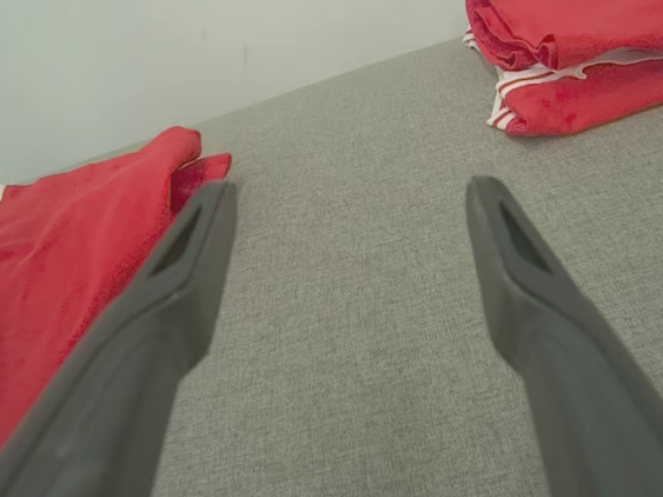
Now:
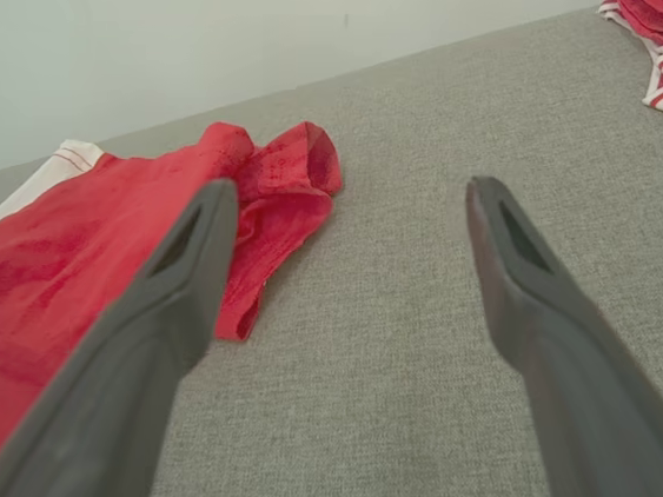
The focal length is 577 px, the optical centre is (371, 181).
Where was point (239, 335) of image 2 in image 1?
hidden
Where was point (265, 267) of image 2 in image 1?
hidden
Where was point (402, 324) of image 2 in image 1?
[263, 343]
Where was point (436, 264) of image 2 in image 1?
[298, 284]
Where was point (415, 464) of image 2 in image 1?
[265, 470]
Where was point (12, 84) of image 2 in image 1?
out of view
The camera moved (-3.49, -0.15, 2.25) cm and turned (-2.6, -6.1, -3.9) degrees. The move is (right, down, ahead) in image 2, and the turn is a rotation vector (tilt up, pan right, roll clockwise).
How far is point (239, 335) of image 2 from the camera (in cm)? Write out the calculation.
In image 1: hidden, so can't triangulate
Depth by eye ≈ 24.0 cm
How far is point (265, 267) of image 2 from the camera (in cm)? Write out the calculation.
In image 1: hidden, so can't triangulate
Depth by eye ≈ 25.4 cm
